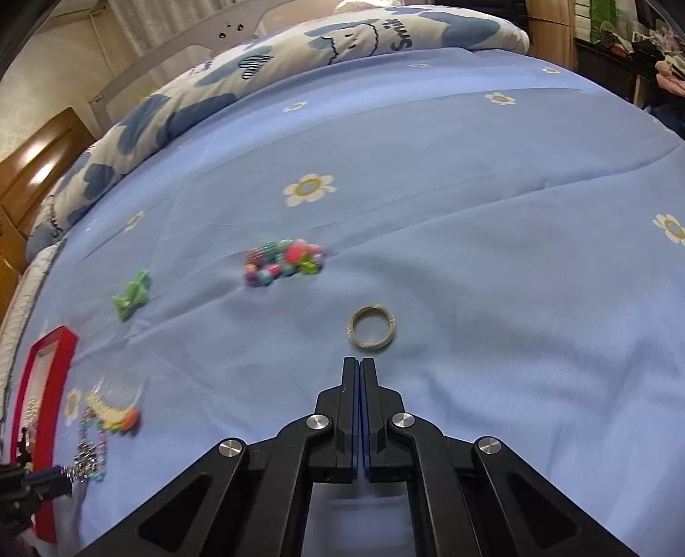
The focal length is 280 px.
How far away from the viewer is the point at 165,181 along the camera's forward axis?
0.414 meters

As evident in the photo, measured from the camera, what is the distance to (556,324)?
107 millimetres

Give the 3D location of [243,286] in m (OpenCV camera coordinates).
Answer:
(-0.068, 0.005, 0.185)

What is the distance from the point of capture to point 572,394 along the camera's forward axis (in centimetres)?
8.4

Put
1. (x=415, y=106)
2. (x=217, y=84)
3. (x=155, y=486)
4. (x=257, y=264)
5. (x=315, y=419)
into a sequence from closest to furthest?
(x=315, y=419) < (x=155, y=486) < (x=257, y=264) < (x=415, y=106) < (x=217, y=84)

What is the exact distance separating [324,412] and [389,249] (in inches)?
4.33

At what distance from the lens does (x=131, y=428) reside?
5.29 inches

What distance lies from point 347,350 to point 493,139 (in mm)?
247

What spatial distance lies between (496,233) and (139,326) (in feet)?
0.943

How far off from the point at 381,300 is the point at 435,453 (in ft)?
0.311

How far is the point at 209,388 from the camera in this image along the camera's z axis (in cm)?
14.2

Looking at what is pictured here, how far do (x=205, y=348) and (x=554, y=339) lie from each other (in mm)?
199

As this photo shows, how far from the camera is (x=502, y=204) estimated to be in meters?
0.168

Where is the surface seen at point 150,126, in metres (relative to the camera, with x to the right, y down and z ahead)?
(-0.562, -0.447, 0.584)

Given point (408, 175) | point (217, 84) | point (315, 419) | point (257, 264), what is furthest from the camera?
point (217, 84)

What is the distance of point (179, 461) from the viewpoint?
0.114 meters

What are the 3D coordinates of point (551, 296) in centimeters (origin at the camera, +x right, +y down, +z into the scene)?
(10.9, 0.8, 11.7)

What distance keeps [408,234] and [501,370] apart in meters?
0.100

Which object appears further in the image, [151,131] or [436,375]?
[151,131]

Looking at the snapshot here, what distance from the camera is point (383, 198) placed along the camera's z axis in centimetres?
20.4

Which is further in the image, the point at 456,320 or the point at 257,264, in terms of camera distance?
the point at 257,264

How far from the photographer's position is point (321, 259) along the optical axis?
0.178 meters

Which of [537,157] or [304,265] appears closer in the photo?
[304,265]
